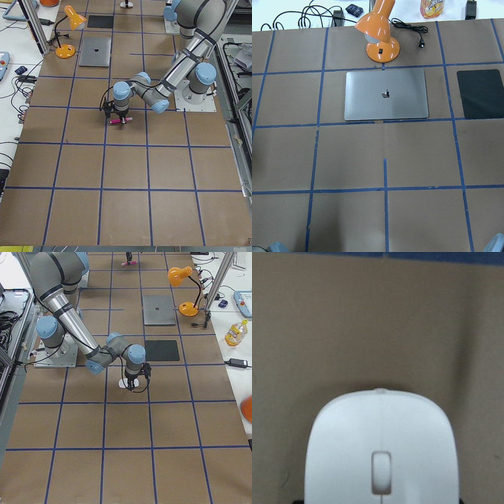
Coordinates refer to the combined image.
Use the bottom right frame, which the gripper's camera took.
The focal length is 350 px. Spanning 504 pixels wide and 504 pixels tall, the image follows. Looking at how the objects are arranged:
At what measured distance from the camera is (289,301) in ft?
0.439

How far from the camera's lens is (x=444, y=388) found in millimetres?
143

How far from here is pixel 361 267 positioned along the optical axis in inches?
5.20

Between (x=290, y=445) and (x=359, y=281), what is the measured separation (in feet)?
0.239

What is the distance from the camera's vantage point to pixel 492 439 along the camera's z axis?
14.8 centimetres

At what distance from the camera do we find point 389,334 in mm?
138

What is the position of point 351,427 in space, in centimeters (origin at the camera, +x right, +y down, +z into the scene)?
(-1.0, 1.8, 12.7)

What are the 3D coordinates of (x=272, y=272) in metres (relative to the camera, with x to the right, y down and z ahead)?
(-0.040, -0.040, 0.131)

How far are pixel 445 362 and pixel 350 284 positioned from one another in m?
0.048

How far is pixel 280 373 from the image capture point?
0.140 m

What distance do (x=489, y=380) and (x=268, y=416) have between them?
0.301ft

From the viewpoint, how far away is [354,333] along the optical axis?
13.7 centimetres

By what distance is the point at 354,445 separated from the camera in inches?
5.00

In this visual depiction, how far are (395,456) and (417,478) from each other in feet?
0.038
